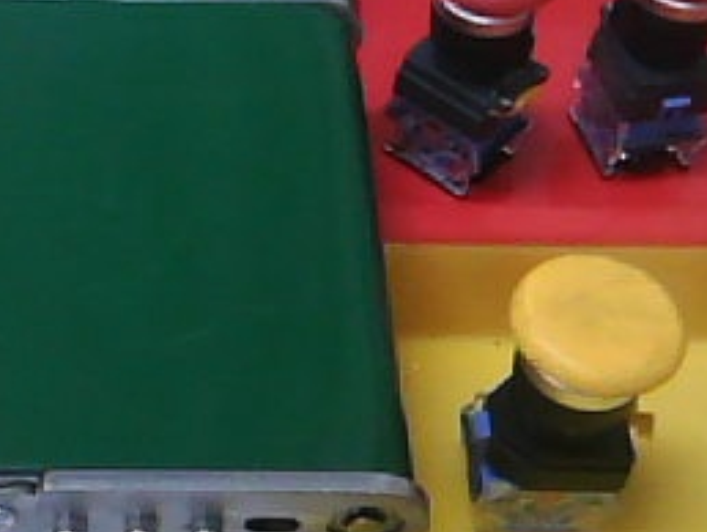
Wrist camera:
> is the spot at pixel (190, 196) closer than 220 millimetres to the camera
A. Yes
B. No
B
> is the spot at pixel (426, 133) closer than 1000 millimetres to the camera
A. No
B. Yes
B
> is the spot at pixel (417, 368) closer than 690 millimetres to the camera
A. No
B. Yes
B
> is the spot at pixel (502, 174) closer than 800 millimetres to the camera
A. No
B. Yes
B
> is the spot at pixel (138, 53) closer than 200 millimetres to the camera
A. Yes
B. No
B
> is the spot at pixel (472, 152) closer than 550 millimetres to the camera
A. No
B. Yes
B
